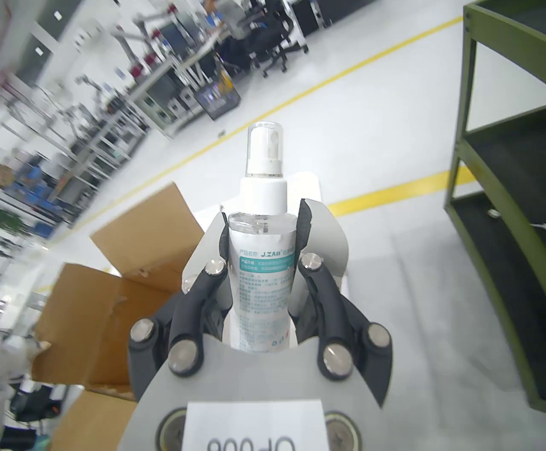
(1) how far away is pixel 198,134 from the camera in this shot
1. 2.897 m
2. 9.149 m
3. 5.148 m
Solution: 1
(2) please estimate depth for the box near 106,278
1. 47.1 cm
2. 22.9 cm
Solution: 1
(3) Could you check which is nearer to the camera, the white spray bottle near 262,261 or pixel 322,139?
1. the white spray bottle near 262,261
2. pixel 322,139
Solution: 1
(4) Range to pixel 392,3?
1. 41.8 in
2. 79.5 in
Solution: 2
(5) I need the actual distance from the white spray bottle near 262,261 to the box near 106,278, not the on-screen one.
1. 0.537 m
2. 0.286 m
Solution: 1
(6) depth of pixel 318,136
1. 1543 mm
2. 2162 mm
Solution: 1
